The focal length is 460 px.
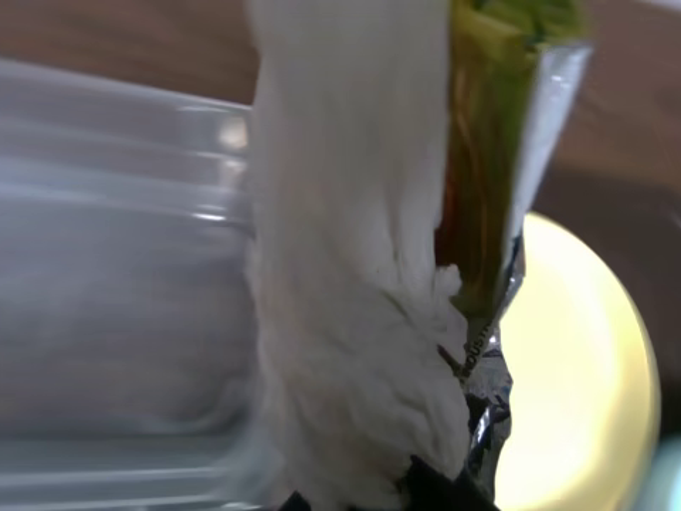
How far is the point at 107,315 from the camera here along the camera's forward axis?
232mm

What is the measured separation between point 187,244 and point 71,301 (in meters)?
0.059

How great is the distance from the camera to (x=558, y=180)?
11.98 inches

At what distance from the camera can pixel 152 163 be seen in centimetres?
25.5

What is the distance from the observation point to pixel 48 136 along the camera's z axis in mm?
249

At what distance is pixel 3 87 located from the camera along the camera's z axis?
25.1 centimetres

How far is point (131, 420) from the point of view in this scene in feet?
0.718

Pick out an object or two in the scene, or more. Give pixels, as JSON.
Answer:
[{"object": "crumpled white-and-green wrapper", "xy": [379, 270]}]

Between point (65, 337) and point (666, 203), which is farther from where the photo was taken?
point (666, 203)

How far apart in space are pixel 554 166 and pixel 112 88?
276 millimetres

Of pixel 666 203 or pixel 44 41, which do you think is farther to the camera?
pixel 666 203

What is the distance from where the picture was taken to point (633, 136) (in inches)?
12.93

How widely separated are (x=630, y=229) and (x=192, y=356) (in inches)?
11.59

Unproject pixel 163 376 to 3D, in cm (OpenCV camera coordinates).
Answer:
(-8.3, 5.8, 22.6)

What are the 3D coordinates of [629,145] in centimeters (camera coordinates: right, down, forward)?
(21.6, -8.3, 32.6)

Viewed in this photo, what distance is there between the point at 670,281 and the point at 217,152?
12.27 inches

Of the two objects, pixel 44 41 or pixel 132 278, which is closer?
pixel 132 278

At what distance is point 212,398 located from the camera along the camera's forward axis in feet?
0.749
